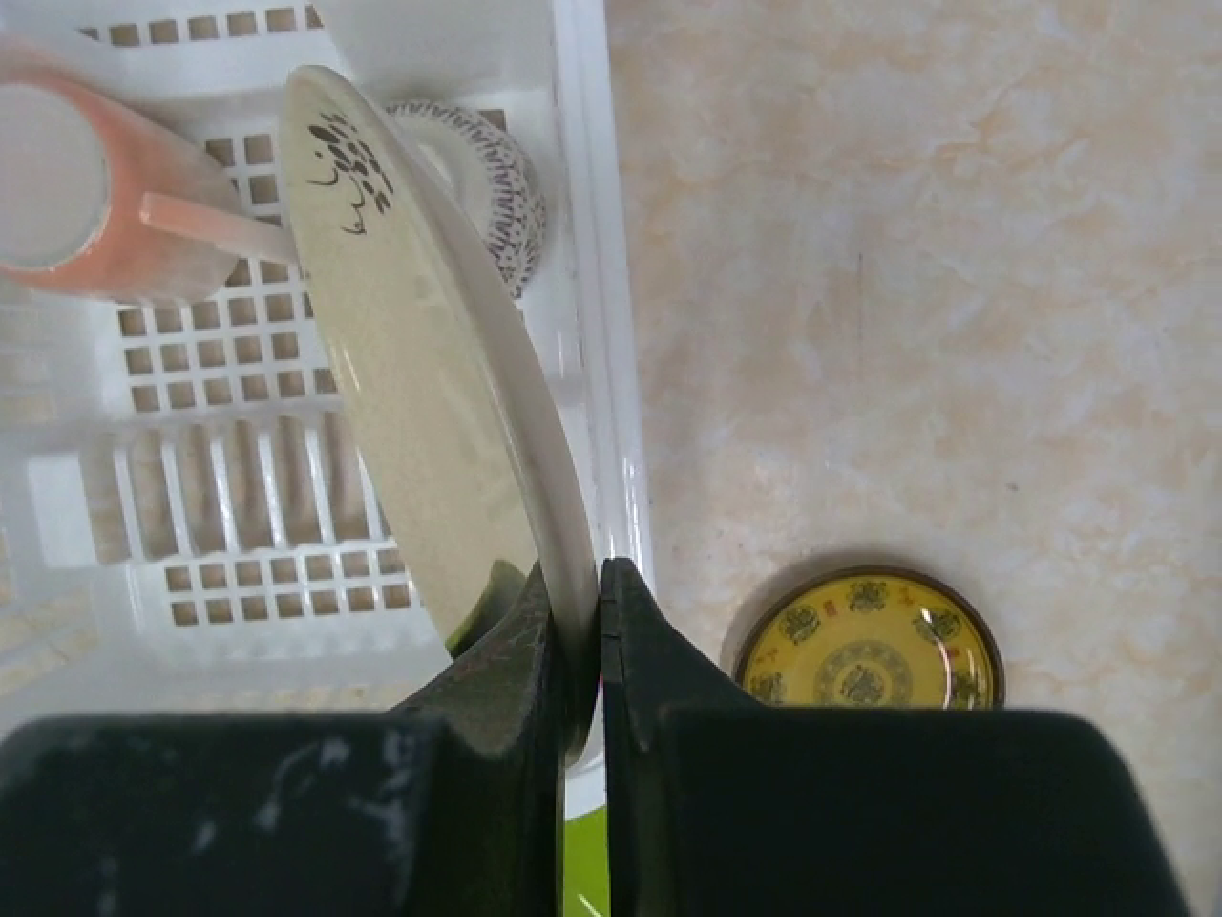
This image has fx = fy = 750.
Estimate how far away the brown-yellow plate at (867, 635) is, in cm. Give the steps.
Actual size ≈ 13.2 cm
Edges: (749, 638), (991, 638)
Size in pixels = 991 - 749 = 242 px
Distance from the camera = focal length × actual size / size in pixels = 750 × 13.2 / 242 = 40.9 cm
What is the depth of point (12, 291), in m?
0.400
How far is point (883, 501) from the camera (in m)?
0.411
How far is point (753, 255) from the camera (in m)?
0.392
